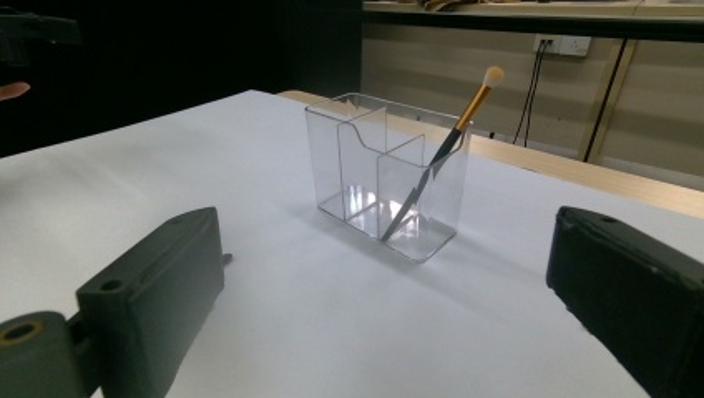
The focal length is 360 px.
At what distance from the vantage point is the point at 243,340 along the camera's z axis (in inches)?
9.09

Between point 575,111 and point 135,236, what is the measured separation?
1.452m

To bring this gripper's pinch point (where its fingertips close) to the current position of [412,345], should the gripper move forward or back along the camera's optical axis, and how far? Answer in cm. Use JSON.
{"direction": "forward", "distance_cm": 10.9}

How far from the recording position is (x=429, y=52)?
62.02 inches

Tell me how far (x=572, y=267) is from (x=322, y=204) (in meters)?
0.277

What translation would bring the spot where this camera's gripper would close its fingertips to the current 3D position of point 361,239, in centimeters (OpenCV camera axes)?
(0.0, 2.9, 20.1)

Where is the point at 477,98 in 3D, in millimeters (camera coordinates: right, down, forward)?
(89, -70, 254)

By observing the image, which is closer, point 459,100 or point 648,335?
point 648,335

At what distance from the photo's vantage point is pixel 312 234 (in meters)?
0.323

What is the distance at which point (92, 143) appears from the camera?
0.529 m

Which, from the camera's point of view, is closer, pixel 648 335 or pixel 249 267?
pixel 648 335

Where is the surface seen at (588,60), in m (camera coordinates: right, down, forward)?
(0.805, -0.469, 1.214)

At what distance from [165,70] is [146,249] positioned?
3.271 feet

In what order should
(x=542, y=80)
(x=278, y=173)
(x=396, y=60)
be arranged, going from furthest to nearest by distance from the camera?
(x=396, y=60)
(x=542, y=80)
(x=278, y=173)

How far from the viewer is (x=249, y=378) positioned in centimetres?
20.8

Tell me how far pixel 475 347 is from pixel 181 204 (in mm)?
308

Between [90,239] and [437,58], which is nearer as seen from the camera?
[90,239]

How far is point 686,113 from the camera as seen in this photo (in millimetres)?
1124

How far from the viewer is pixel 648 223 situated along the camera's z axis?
313mm

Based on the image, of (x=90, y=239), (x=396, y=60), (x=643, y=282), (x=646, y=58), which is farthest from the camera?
(x=396, y=60)

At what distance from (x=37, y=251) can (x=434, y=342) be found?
34.7 centimetres

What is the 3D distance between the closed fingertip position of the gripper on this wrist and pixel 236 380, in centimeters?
15.7

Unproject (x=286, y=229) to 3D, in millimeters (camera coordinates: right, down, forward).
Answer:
(-59, 29, 331)

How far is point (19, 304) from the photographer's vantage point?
26.6 centimetres

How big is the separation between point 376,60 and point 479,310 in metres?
1.717

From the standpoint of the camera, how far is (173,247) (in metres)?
0.063

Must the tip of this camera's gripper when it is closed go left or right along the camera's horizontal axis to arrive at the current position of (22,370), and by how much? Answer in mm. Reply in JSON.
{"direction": "left", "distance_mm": 50}
